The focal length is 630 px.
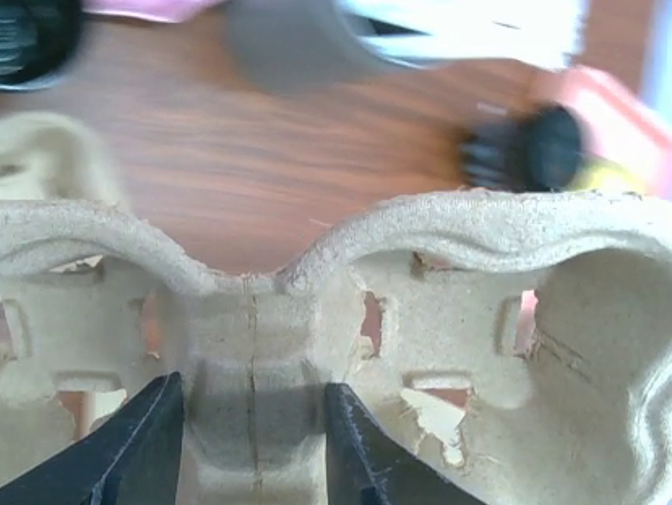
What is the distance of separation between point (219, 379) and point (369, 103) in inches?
18.20

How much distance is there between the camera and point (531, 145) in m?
0.549

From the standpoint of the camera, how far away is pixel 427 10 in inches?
16.05

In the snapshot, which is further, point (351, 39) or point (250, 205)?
point (250, 205)

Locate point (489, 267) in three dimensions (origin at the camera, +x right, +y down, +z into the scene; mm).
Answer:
(31, 3, 132)

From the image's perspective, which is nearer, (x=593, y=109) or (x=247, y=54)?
(x=247, y=54)

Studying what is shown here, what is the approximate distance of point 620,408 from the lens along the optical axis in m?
0.158

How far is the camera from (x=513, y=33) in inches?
15.29

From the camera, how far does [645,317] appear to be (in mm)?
150

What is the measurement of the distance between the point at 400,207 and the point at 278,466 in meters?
0.072

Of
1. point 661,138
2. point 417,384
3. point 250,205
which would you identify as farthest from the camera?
point 661,138

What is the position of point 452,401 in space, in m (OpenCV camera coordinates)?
(0.034, 0.044, 0.189)

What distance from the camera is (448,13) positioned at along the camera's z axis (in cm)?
40.2

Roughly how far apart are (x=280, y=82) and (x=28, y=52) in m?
0.188

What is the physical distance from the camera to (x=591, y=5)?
0.731 meters

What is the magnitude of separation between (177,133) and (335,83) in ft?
0.404

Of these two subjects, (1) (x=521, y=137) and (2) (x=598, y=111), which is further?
(2) (x=598, y=111)

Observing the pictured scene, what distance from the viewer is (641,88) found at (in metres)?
0.801

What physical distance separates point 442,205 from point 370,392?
0.078 m

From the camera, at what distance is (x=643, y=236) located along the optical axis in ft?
0.430

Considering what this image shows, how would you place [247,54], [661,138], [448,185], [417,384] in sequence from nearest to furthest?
[417,384]
[247,54]
[448,185]
[661,138]

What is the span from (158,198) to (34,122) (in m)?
0.127

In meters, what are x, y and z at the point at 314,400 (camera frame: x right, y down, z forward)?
(-0.005, 0.034, 0.145)
